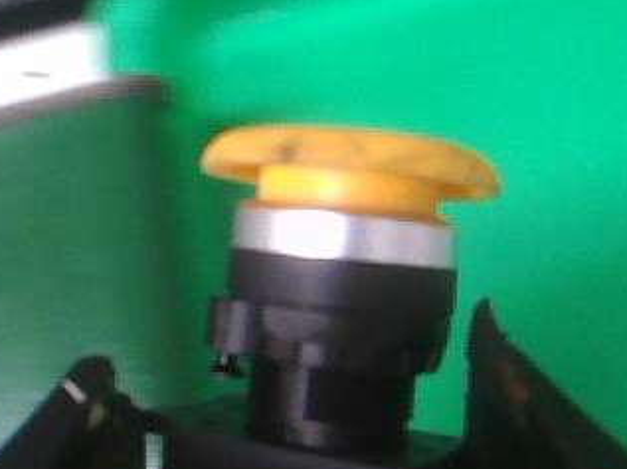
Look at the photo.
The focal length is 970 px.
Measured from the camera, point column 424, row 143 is 4.1 inches away.
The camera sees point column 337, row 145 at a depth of 4.0 inches.
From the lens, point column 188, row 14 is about 10.5 inches away.
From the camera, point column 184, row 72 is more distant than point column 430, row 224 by 6.3 inches.
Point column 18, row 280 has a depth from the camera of 8.3 inches.
